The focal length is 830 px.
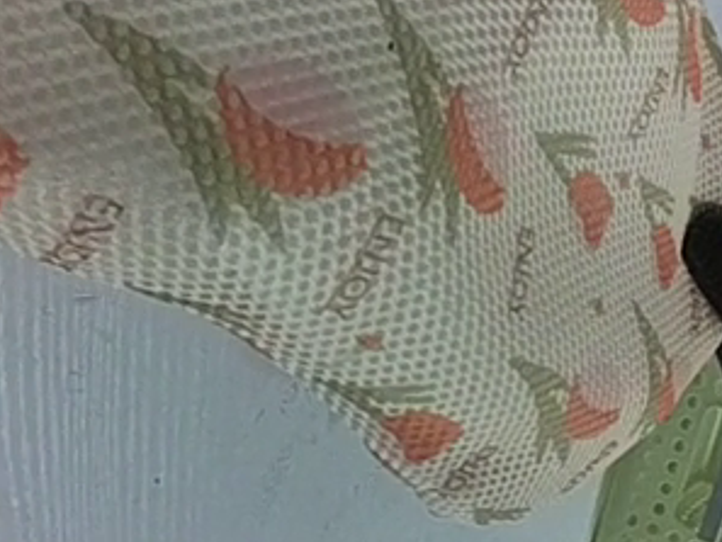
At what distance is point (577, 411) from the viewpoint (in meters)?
0.210

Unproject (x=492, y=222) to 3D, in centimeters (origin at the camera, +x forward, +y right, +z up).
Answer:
(16.7, 2.7, 1.0)

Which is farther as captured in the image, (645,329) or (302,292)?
(645,329)

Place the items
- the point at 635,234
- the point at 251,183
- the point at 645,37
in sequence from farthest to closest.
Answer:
the point at 635,234, the point at 645,37, the point at 251,183

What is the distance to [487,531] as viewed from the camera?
38.1 cm

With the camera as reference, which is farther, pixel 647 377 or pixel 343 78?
pixel 647 377

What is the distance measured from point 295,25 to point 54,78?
0.041m

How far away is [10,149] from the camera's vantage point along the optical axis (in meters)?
0.107

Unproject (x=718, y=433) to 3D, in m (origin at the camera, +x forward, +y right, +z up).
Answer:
(0.461, 0.213, -0.100)

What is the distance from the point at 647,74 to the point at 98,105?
0.142 m

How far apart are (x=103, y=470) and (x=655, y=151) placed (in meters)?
0.166

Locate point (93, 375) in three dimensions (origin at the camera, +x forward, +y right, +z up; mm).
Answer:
(190, -63, -25)

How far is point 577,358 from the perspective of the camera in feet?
0.666

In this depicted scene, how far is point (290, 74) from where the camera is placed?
0.130m

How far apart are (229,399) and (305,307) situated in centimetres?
9.2

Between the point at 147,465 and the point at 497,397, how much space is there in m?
0.092

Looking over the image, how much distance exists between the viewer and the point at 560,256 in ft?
0.623

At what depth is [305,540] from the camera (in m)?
0.271

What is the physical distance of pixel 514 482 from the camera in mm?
206

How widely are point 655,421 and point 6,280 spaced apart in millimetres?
184

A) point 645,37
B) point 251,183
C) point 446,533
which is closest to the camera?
point 251,183

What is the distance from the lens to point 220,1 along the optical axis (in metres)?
0.120
